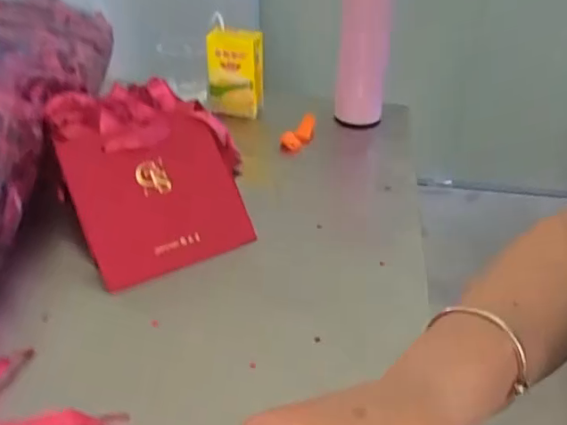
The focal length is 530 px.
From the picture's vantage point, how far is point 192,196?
502 millimetres

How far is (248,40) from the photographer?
660 millimetres

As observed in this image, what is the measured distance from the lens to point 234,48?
66.7 centimetres

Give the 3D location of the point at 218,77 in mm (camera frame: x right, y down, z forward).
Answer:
(-84, -177, 693)

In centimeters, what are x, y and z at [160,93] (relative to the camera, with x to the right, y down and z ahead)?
(-13.2, -13.0, 57.6)

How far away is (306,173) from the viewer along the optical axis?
61.2 centimetres

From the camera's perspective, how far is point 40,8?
2.251 feet

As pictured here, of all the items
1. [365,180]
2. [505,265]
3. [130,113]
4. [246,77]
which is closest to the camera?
[505,265]

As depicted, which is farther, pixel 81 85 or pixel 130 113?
pixel 81 85

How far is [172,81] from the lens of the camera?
2.495 feet

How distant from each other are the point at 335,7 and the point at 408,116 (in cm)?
33.9

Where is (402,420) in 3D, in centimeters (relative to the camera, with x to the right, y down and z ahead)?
(4.7, 8.2, 20.6)

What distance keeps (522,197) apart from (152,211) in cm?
186.9

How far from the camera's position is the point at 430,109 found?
31.01 inches

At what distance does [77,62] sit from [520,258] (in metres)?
0.529

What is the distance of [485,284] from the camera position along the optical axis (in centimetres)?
29.9

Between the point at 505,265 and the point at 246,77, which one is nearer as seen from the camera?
the point at 505,265

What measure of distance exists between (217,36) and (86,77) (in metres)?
0.168

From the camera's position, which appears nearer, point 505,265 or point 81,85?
point 505,265

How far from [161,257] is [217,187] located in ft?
0.286

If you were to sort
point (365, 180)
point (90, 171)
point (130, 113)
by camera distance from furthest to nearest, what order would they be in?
point (365, 180)
point (130, 113)
point (90, 171)

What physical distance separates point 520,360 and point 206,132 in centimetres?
36.0

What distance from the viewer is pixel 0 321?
1.569ft
